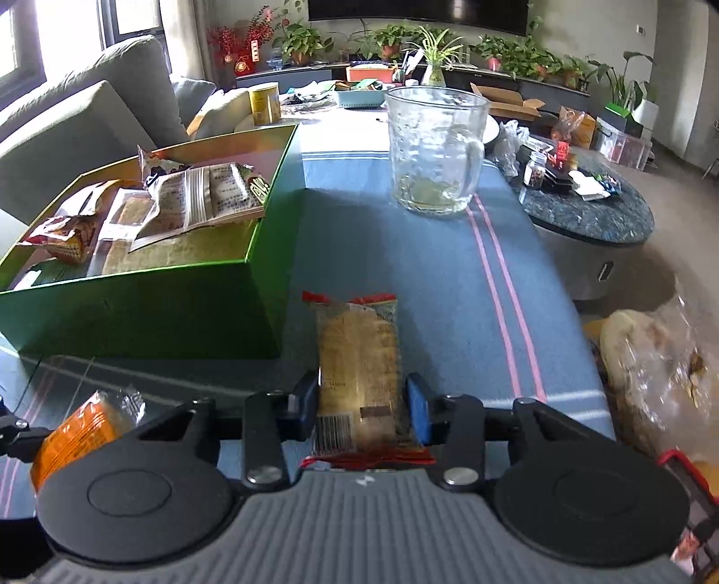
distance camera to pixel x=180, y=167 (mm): 270
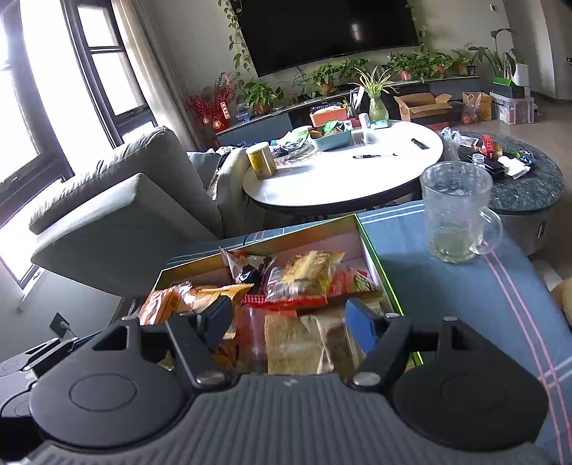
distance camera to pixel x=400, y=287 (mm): 277
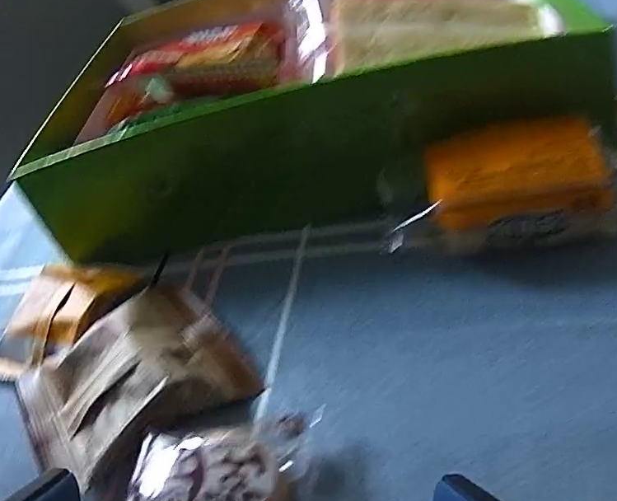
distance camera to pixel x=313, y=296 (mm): 241
